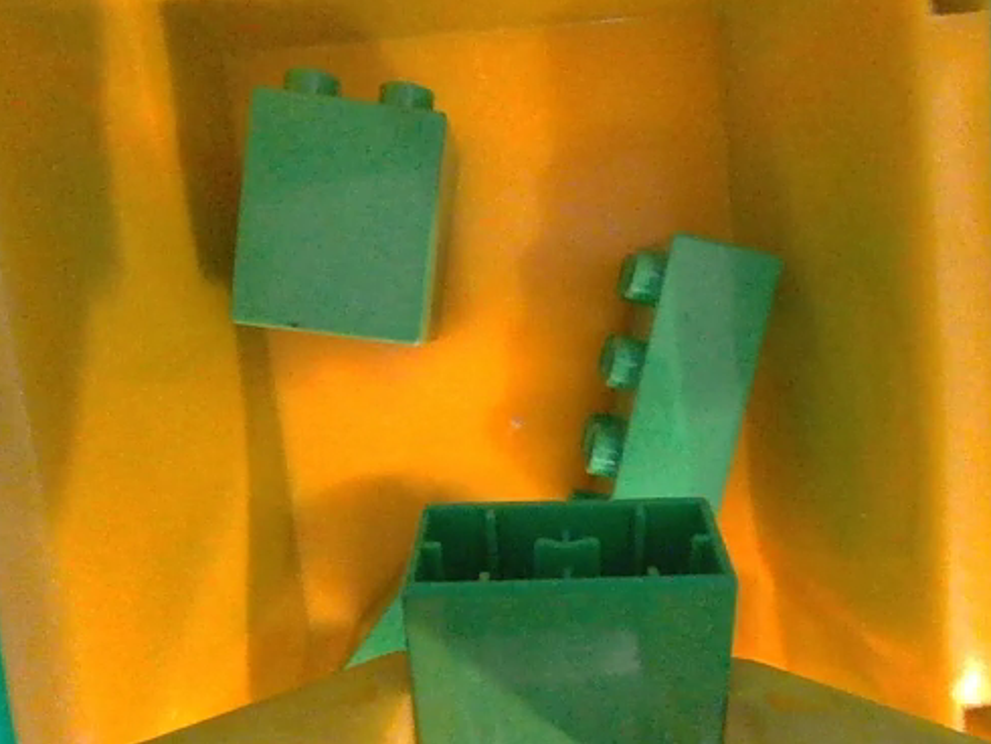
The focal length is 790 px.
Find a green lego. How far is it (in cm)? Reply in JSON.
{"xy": [571, 623], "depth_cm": 7.5}
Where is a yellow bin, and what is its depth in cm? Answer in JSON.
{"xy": [203, 488], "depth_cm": 12.5}
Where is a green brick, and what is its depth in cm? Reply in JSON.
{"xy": [678, 377], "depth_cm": 13.4}
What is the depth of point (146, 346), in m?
0.111
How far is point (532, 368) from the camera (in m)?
0.163
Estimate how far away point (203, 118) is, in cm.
13.5
